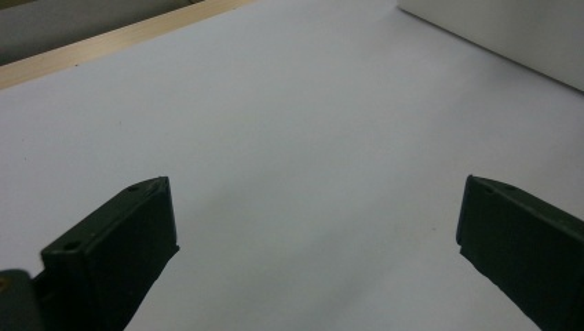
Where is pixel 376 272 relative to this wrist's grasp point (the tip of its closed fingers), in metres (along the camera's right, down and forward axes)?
(0.043, 0.058, 0.071)

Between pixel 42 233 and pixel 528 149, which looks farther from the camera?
pixel 528 149

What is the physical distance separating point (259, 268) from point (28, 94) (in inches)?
11.70

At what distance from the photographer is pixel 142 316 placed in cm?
17.3

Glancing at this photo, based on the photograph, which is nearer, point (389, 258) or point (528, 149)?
point (389, 258)

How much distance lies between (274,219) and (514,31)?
11.60 inches

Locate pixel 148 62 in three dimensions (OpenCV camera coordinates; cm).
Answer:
(-15.9, -11.4, 32.9)

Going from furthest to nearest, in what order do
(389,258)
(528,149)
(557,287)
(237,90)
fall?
(237,90) → (528,149) → (389,258) → (557,287)

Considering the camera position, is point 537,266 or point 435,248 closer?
point 537,266

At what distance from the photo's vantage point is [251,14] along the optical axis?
0.39 meters

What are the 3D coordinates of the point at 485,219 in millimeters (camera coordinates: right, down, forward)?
(53, 15, 82)

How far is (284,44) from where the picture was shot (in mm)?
345

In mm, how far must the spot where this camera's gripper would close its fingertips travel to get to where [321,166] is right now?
123

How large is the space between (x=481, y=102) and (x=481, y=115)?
0.02 m

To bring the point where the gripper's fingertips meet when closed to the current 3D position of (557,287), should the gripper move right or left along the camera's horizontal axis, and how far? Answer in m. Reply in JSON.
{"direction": "right", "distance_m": 0.048}

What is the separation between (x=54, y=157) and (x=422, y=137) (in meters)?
0.31

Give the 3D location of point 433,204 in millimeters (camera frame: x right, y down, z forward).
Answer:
(100, 28, 211)

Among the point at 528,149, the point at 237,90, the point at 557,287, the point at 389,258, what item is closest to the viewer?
the point at 557,287

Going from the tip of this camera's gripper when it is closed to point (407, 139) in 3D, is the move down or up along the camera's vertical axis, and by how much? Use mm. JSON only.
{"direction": "up", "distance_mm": 29}

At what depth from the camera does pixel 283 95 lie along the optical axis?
0.29 meters

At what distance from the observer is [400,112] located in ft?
0.88

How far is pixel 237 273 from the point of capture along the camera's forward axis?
18.7 cm

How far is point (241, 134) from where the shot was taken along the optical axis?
0.26m

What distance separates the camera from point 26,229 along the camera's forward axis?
0.675 feet

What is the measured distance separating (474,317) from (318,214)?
107mm

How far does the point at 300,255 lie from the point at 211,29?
30.7cm

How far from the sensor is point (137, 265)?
0.241 feet
